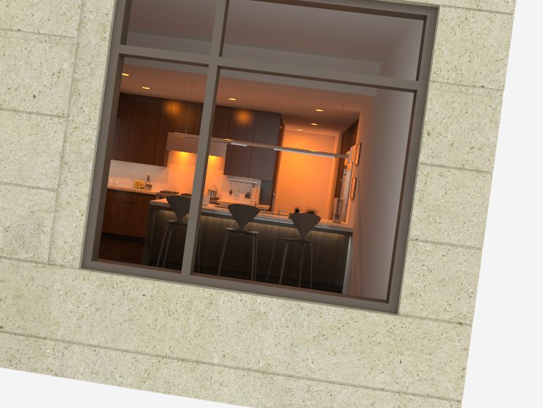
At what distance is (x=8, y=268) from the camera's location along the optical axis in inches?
188

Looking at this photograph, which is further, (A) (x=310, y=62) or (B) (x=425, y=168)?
(A) (x=310, y=62)

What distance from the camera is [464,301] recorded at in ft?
15.0

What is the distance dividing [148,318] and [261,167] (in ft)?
23.1

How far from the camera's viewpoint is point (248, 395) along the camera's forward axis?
467 cm

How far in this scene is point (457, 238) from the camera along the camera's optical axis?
15.0 ft

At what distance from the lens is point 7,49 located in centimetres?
472

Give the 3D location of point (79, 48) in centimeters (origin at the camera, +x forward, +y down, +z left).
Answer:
(470, -113, 140)

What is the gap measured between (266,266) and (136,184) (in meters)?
3.86

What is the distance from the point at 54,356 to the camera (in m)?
4.76

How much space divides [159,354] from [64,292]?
82cm

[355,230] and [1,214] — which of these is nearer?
[1,214]

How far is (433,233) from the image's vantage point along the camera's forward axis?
458 cm

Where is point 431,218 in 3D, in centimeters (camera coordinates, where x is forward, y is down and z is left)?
(457, 10, -112)

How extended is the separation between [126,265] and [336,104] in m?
5.20

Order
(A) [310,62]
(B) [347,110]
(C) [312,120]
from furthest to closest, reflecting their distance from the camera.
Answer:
(C) [312,120] > (B) [347,110] > (A) [310,62]

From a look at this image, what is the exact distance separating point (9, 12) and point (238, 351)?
2.97 metres

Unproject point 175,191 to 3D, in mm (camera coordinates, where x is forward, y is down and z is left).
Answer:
(11940, -230, 1751)

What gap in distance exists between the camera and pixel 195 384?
15.4 ft

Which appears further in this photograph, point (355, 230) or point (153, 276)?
point (355, 230)

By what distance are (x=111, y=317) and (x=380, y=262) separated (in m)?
2.41

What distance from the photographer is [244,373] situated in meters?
4.67

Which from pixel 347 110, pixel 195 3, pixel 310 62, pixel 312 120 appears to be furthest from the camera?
pixel 312 120
